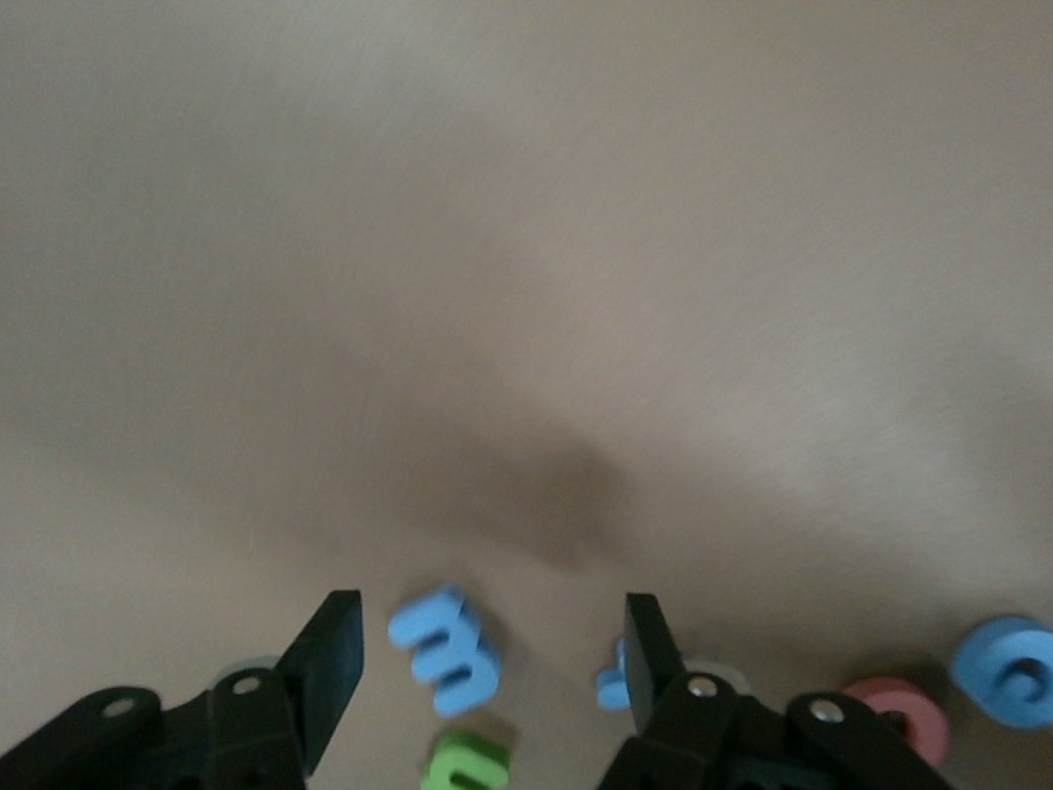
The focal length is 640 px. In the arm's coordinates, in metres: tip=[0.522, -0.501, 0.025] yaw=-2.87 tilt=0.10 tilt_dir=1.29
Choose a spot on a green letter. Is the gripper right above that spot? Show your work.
Green letter: at (466, 764)
Going straight down, the gripper lands at: (503, 586)
Offset right in the picture: about -0.013 m
Offset up in the picture: about -0.058 m
Picture right, in the arm's axes = (cos(yaw), sin(yaw)) = (cos(-2.87), sin(-2.87)) = (-0.963, -0.268)
Picture up, in the arm's axes = (-sin(yaw), cos(yaw)) = (0.268, -0.963)
Move = offset right * picture right + offset up * picture up = -0.013 * (-0.963, -0.268) + (-0.058) * (0.268, -0.963) = (-0.003, 0.059) m
New position = tip + move = (0.522, -0.501) + (-0.003, 0.059) = (0.519, -0.442) m
Length of the move = sqrt((-0.003)^2 + 0.059^2) = 0.059 m
Lined up (within 0.02 m)? 0.059 >= 0.02, so no
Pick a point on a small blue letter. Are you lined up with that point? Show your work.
Small blue letter: at (612, 685)
Going straight down, the gripper lands at: (503, 586)
Offset right in the picture: about 0.032 m
Offset up in the picture: about -0.029 m
Picture right, in the arm's axes = (cos(yaw), sin(yaw)) = (cos(-2.87), sin(-2.87)) = (-0.963, -0.268)
Picture up, in the arm's axes = (-sin(yaw), cos(yaw)) = (0.268, -0.963)
Move = offset right * picture right + offset up * picture up = 0.032 * (-0.963, -0.268) + (-0.029) * (0.268, -0.963) = (-0.039, 0.019) m
New position = tip + move = (0.522, -0.501) + (-0.039, 0.019) = (0.483, -0.482) m
Length of the move = sqrt((-0.039)^2 + 0.019^2) = 0.043 m
Lined up (within 0.02 m)? 0.043 >= 0.02, so no
